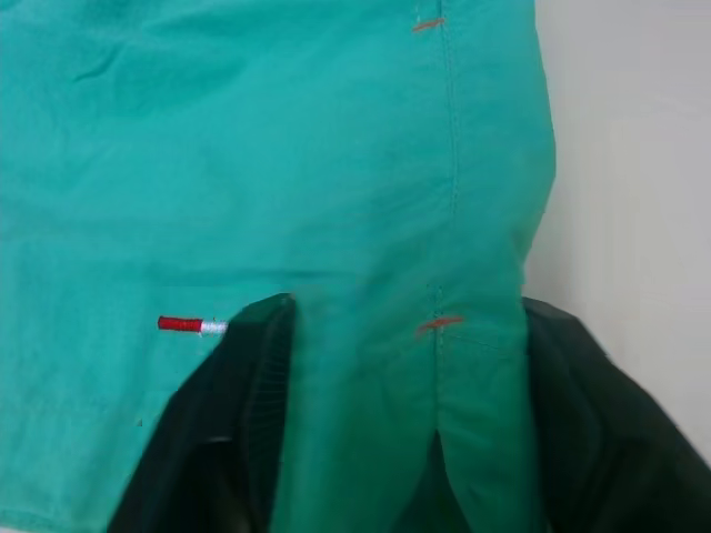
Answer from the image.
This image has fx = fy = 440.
From the lens, the point at 443,46 is about 11.2 centimetres away.
From the lens, the point at 116,243 is about 12.4 centimetres away.
From the lens, the point at 284,355 is about 8.5 centimetres away.
